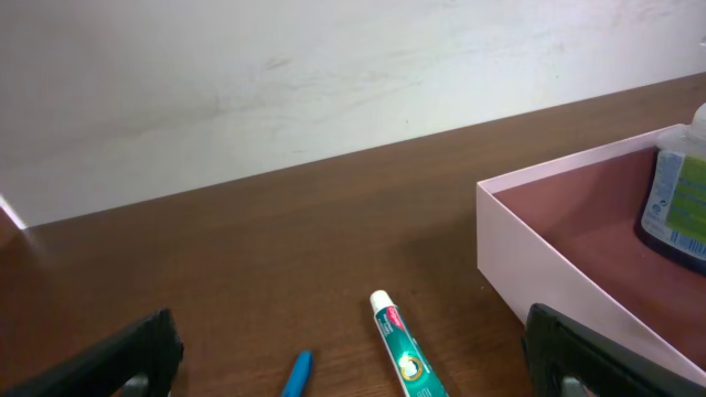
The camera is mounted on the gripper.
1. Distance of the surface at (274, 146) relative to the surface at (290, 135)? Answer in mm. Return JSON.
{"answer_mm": 34}
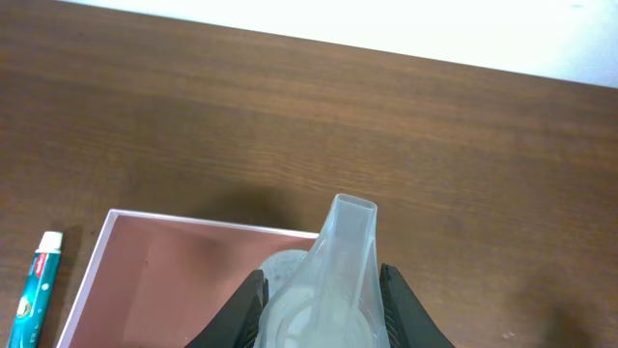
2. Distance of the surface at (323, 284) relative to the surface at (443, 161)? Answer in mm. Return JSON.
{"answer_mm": 376}
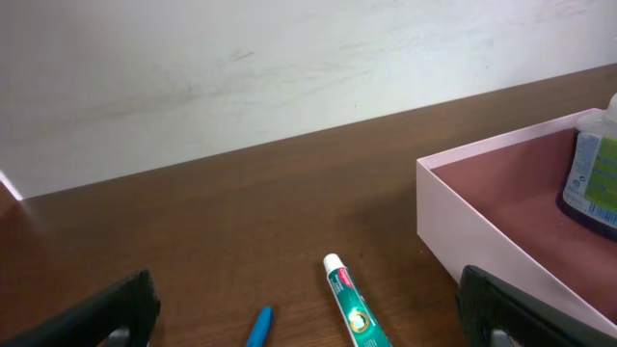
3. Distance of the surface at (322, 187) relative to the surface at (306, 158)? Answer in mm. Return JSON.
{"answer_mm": 99}
